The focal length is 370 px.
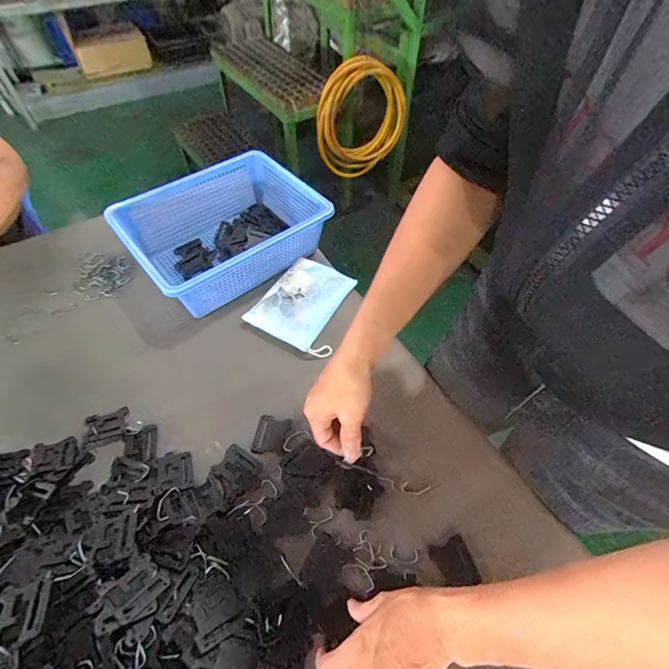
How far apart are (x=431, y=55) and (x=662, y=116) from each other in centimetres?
166.4

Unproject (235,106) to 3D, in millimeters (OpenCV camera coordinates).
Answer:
(-503, -1154, 1902)

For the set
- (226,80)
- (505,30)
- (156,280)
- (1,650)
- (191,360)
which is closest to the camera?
(505,30)

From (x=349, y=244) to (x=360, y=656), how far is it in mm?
1660

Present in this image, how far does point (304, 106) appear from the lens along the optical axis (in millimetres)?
1381

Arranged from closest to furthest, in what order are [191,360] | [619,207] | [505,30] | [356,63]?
[619,207] < [505,30] < [191,360] < [356,63]

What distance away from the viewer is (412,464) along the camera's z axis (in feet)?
1.557

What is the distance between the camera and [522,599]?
25.9 cm

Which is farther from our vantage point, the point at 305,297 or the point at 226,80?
the point at 226,80

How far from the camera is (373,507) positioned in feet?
1.466

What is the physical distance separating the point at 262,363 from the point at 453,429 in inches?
11.45

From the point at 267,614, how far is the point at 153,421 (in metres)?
0.272

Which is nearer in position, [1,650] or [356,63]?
[1,650]

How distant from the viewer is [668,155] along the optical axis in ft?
0.466

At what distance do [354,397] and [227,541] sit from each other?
0.232 m

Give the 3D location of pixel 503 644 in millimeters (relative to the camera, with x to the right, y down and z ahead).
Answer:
(118, 217, 261)

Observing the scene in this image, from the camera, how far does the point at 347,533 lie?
43.0 cm

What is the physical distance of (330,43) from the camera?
2005 mm

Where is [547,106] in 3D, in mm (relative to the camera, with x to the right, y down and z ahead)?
(137, -146, 241)

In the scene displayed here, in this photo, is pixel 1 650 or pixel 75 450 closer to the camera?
pixel 1 650

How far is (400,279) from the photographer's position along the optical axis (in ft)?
1.122

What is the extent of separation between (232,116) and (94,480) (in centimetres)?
193.3

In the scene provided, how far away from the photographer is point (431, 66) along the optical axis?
148.4 cm
